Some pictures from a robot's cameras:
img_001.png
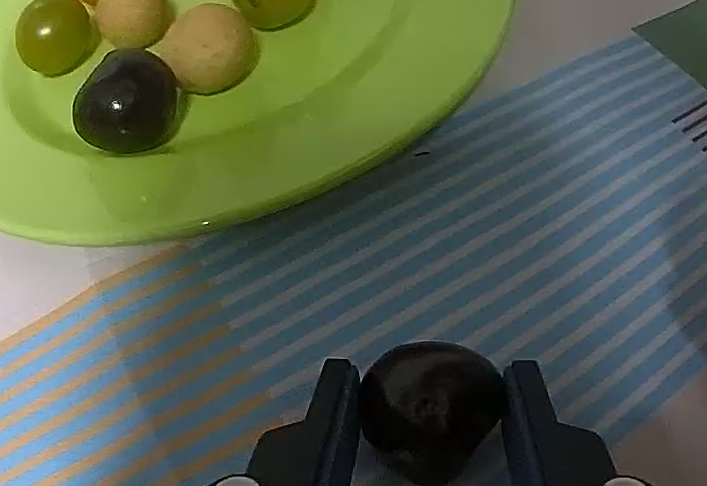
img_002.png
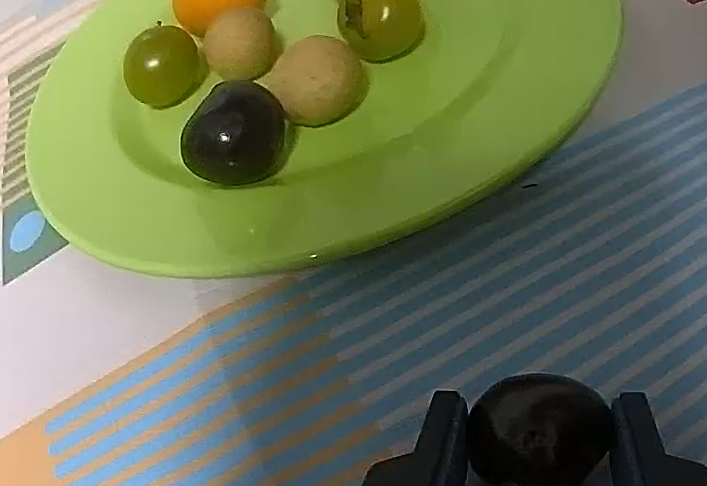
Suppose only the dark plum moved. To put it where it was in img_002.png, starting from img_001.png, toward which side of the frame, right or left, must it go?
Right
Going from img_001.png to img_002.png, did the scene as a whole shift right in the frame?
Yes
